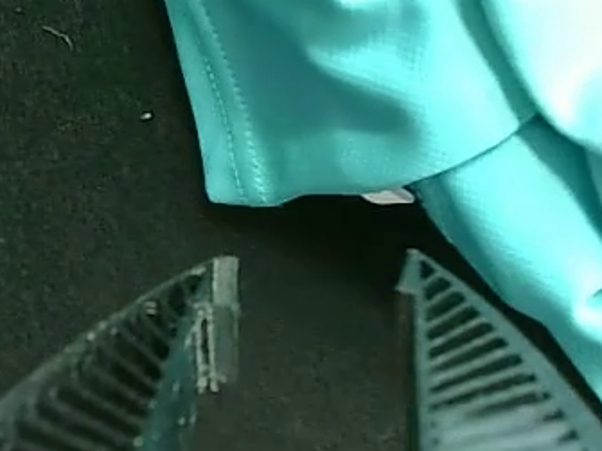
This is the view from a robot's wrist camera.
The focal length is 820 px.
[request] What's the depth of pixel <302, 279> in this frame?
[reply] Depth: 8.8 inches.
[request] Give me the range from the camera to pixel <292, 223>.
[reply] Roughly 8.7 inches from the viewpoint.
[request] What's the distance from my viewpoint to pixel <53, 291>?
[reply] Estimated at 9.5 inches.
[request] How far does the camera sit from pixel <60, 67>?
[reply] 9.2 inches.
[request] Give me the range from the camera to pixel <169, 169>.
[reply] Estimated at 9.0 inches.
